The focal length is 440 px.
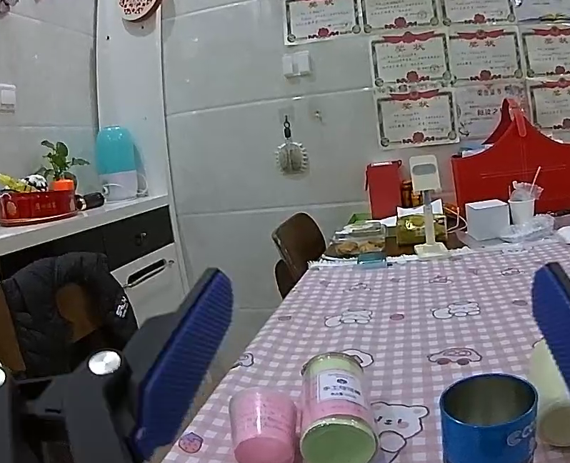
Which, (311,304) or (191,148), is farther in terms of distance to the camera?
(191,148)

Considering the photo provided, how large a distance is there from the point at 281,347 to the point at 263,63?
3.934 ft

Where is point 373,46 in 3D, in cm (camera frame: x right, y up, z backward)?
(29.8, 64.6, -142.9)

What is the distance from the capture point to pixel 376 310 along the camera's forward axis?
2.425ft

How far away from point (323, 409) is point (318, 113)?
1302mm

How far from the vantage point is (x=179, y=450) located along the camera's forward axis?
16.54 inches

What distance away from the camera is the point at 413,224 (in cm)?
111.9

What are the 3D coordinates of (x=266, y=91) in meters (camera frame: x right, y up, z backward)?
(-0.079, 0.510, -1.571)

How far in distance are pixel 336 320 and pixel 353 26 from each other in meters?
1.131

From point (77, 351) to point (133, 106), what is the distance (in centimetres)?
107.1

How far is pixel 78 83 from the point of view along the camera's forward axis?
164.5cm

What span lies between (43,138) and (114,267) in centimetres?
56.8

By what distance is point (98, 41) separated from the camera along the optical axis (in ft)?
5.598

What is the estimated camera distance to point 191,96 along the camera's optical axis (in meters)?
1.662

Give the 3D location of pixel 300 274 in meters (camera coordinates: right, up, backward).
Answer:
(0.035, -0.105, -1.070)

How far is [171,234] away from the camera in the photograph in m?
1.751

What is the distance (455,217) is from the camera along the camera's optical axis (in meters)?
1.313

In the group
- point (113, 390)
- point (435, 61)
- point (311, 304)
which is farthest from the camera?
point (435, 61)

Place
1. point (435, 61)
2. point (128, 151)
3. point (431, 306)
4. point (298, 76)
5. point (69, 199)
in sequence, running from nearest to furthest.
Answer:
point (431, 306) → point (69, 199) → point (435, 61) → point (298, 76) → point (128, 151)

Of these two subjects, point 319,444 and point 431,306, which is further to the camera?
point 431,306

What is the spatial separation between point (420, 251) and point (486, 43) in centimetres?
84.1

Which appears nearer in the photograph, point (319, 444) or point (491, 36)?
point (319, 444)

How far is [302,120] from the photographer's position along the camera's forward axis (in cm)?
155.5
